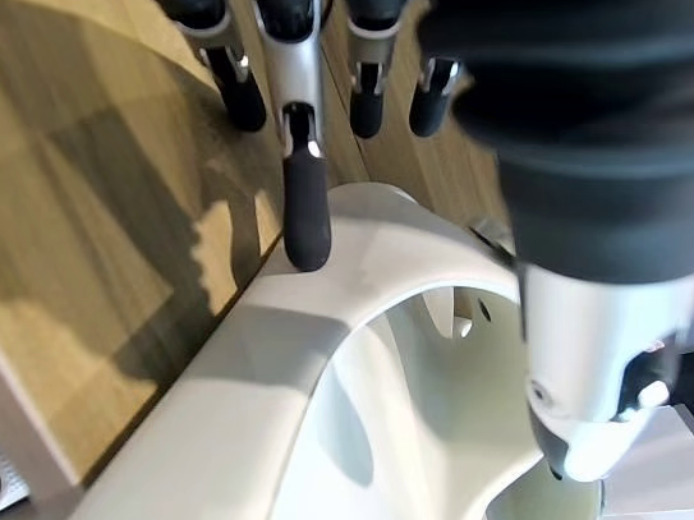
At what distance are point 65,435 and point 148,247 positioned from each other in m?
0.053

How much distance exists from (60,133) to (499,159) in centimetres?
9.9

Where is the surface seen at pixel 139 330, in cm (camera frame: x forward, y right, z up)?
(10.9, -5.7, -1.9)

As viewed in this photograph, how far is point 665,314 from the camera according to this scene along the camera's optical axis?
7.1cm

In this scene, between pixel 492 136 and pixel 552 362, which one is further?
pixel 552 362

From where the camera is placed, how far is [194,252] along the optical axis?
0.443 feet

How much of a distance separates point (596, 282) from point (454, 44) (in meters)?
0.046

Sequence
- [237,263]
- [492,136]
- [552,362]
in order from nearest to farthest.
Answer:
[492,136] → [552,362] → [237,263]

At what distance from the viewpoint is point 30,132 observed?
90 mm

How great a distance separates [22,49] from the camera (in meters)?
0.092

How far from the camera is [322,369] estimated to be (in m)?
0.110

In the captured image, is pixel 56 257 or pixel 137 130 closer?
pixel 56 257

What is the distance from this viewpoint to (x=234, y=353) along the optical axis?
0.115 metres

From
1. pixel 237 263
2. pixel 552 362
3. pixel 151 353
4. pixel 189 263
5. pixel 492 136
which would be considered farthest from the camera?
pixel 237 263

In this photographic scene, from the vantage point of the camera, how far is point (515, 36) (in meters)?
0.059

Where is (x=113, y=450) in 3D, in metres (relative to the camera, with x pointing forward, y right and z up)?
(0.094, -0.057, -0.046)

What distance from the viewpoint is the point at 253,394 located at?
101mm

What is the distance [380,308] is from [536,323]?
0.053 meters

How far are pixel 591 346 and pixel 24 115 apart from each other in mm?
129

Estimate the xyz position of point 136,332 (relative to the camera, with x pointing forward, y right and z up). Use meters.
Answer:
(0.107, -0.057, -0.020)

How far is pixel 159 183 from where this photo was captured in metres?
0.126

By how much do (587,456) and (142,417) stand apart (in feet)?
0.402

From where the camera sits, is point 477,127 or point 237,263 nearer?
point 477,127
